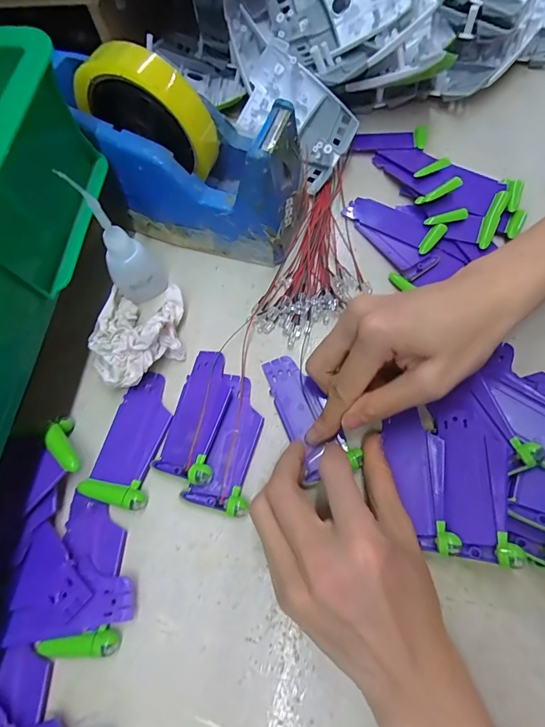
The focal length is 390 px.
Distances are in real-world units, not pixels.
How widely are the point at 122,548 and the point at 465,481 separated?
213 mm

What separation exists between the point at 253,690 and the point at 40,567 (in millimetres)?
138

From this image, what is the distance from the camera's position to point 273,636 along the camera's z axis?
0.219 meters

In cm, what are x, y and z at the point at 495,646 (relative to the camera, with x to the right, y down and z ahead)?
(12.3, 15.5, 21.2)

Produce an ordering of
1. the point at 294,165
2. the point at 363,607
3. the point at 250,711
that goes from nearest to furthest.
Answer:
the point at 363,607 → the point at 250,711 → the point at 294,165

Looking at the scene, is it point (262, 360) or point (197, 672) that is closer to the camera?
point (197, 672)

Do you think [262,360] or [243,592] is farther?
[262,360]

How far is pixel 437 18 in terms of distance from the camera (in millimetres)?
338

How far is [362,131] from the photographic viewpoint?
0.358 metres

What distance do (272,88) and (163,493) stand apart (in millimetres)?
341

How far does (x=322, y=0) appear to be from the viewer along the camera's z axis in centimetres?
31.5

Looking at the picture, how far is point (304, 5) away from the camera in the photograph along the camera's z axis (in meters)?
0.324

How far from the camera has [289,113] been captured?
0.802ft

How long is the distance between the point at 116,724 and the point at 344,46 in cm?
48.5

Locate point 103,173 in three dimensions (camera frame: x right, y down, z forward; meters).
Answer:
(-0.118, -0.132, 0.269)

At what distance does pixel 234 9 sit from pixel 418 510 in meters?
0.427

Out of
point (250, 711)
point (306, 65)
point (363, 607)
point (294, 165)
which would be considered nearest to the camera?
point (363, 607)

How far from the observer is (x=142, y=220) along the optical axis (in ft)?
1.021

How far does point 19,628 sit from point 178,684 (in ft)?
0.307

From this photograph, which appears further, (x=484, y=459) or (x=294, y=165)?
(x=294, y=165)

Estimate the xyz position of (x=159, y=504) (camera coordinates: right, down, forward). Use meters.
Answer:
(-0.073, 0.091, 0.251)

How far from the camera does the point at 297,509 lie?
0.635 feet

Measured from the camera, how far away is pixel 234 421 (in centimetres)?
26.3
